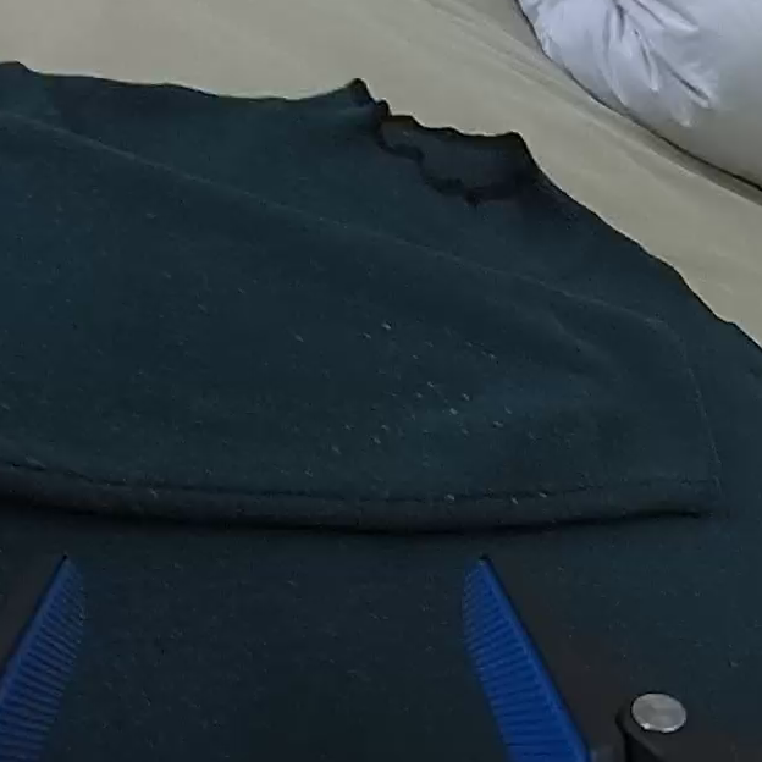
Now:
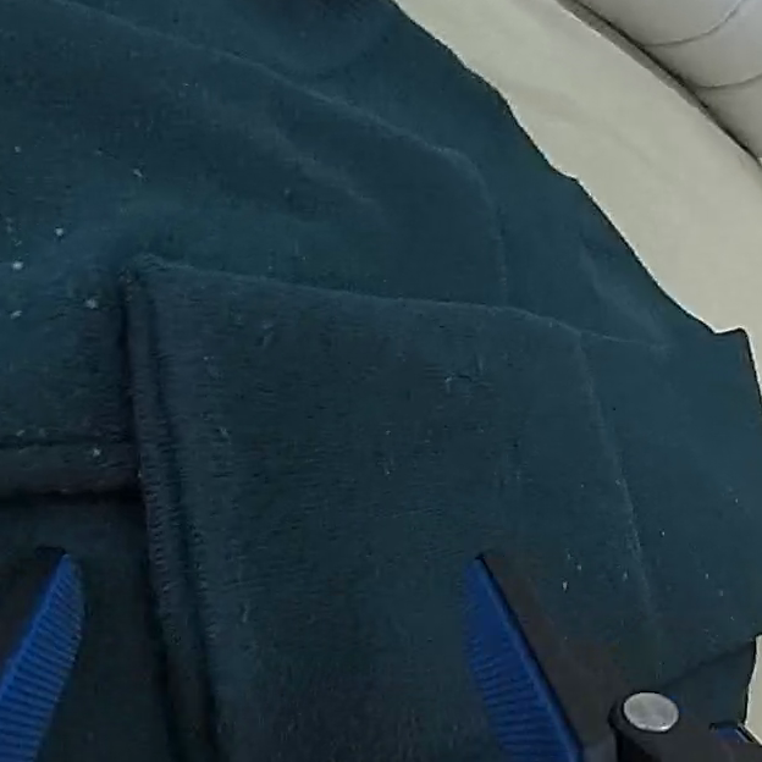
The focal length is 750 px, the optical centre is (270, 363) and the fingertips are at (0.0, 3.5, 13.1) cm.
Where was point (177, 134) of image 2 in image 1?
[507, 330]
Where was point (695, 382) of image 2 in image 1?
out of view
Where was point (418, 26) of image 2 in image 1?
[614, 229]
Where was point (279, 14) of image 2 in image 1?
[529, 235]
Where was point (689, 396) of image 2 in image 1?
out of view
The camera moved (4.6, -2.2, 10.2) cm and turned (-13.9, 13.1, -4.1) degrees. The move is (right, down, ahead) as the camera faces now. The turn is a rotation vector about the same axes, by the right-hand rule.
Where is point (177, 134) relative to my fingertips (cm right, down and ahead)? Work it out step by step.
Same point in image 1: (507, 330)
Lens distortion: too large to triangulate
Depth: about 15.5 cm
Right of the camera: about -2.0 cm
Down from the camera: about -4.9 cm
Offset = (right, down, depth) - fingertips = (-2.0, -4.9, 15.5) - (0.0, 3.5, 13.1) = (-2.0, -8.4, 2.4) cm
If I closed now, would that point be between the fingertips? no
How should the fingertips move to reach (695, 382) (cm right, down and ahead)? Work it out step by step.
Same point in image 1: out of view, so can't triangulate
Depth: about 26.6 cm
Right of the camera: about 17.0 cm
Down from the camera: about 0.8 cm
Offset = (right, down, depth) - fingertips = (17.0, 0.8, 26.6) - (0.0, 3.5, 13.1) = (17.0, -2.7, 13.5) cm
If I closed now, would that point be between the fingertips? no
